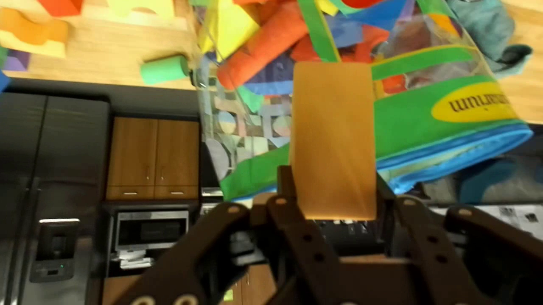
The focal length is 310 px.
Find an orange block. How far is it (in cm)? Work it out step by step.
Pixel: (333, 139)
Opposite edges: (331, 63), (333, 220)
Span in pixels = √((333 − 331)² + (220 − 63)²) = 157 px
True span ≈ 7.6 cm
Distance = focal length × true span / span in pixels = 310 × 7.6 / 157 = 15.0 cm
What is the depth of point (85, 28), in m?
0.443
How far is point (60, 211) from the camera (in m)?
2.070
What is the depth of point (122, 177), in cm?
243.6
